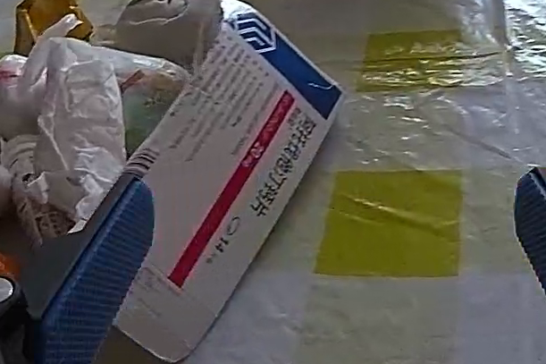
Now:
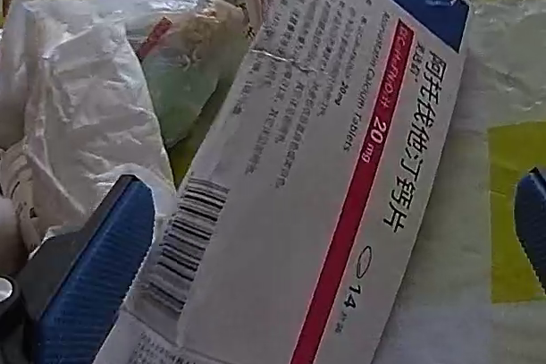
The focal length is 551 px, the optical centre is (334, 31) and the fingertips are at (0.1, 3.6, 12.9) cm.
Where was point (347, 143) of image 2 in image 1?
[234, 151]
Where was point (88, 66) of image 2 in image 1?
[88, 82]
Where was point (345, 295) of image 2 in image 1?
[216, 242]
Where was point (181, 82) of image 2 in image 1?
[144, 113]
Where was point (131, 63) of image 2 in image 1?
[115, 88]
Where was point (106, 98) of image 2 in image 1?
[96, 105]
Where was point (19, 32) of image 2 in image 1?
[42, 56]
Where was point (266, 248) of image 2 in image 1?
[172, 194]
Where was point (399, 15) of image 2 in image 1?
[286, 87]
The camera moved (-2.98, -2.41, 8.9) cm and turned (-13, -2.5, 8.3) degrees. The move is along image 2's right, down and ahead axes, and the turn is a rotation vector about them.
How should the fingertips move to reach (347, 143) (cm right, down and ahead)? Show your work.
Same point in image 1: (234, 151)
Lens distortion: small
With the camera's turn undone = (234, 151) rotated by (13, 2.5, -8.3) degrees = (270, 35)
Shift in y = 35 - 143 = -108 px
Pixels from centre = 35 - 31 = 4 px
Depth = (focal length × move down - pixels from centre × move ahead) / shift = (551 × (-2.41) - 4 × 8.9) / (-108) = (-1327.91 - 35.6) / (-108) = -1363.51 / (-108) = 12.6 cm
Right of the camera = (x - centre x) × depth / focal length = (347 - 334) × 12.6 / 551 = 0.3 cm
Down from the camera = (y - centre y) × depth / focal length = (143 - 31) × 12.6 / 551 = 2.6 cm
From the fingertips = (right, down, depth) - fingertips = (0.3, 2.6, 12.6) - (0.1, 3.6, 12.9) = (0.2, -1.0, -0.3) cm
Between the fingers? maybe
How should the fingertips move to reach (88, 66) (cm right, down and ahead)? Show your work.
Same point in image 1: (88, 82)
Lens distortion: too large to triangulate
Estimated depth ≈ 14.3 cm
Right of the camera ≈ -6.9 cm
Down from the camera ≈ 1.0 cm
From the fingertips = (right, down, depth) - fingertips = (-6.9, 1.0, 14.3) - (0.1, 3.6, 12.9) = (-7.0, -2.6, 1.4) cm
Between the fingers? no
